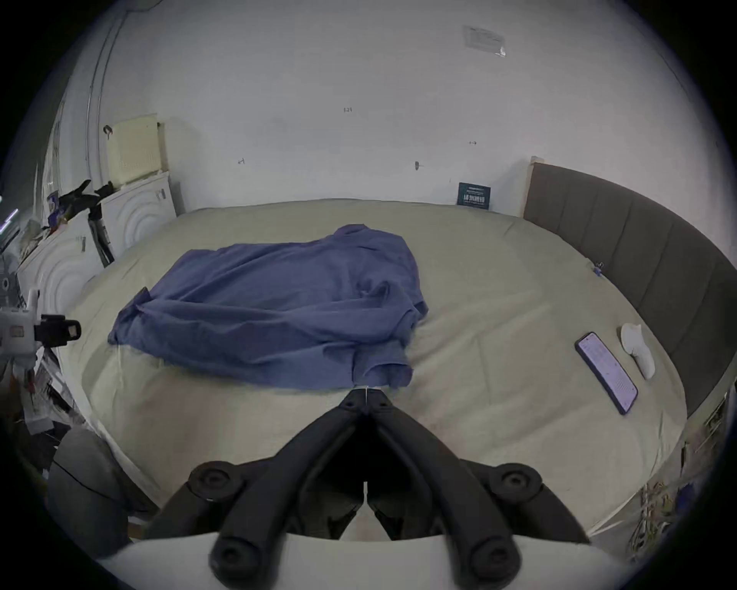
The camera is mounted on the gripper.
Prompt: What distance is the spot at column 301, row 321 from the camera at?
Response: 9.9 in

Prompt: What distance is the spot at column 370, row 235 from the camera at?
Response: 18.9 in

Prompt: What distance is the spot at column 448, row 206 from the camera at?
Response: 36.2 in

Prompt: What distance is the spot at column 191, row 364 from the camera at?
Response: 8.6 in

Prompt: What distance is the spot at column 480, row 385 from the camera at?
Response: 8.8 in

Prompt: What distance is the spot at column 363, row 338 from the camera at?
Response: 9.4 in

